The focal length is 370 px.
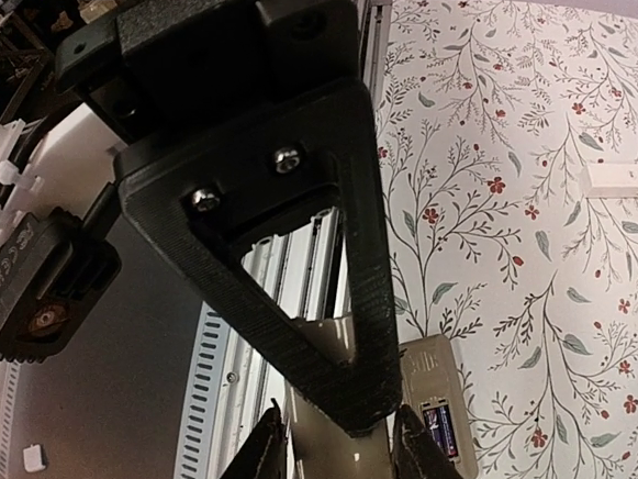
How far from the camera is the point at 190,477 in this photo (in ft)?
1.025

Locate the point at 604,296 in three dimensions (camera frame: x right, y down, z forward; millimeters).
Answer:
(265, 55, 276)

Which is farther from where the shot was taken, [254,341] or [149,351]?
[149,351]

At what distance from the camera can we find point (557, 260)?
0.303 m

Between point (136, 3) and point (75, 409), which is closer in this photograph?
point (136, 3)

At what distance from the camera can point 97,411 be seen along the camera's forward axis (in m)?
0.367

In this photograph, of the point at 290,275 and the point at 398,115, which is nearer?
the point at 290,275

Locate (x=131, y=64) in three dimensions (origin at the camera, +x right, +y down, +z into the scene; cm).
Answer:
(-3.7, -3.4, 6.2)

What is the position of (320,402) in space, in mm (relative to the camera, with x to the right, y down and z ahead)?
(0, 37, 79)

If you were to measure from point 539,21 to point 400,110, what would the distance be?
0.933ft

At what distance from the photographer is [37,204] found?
0.094 meters

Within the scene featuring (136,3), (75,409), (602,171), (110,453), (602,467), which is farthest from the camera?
(75,409)

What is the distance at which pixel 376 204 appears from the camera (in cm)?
8.2

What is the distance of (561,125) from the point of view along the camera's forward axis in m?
0.351

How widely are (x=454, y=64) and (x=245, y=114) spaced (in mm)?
436

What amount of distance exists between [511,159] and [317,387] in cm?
36.0

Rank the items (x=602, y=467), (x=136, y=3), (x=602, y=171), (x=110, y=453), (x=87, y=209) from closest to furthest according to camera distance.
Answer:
(x=136, y=3) → (x=87, y=209) → (x=602, y=467) → (x=602, y=171) → (x=110, y=453)

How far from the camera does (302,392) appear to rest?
80mm

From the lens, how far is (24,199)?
0.293 ft

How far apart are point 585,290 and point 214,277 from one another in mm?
340

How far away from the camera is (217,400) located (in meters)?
0.337

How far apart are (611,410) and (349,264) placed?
1.078ft

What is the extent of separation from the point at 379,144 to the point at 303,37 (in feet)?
1.140
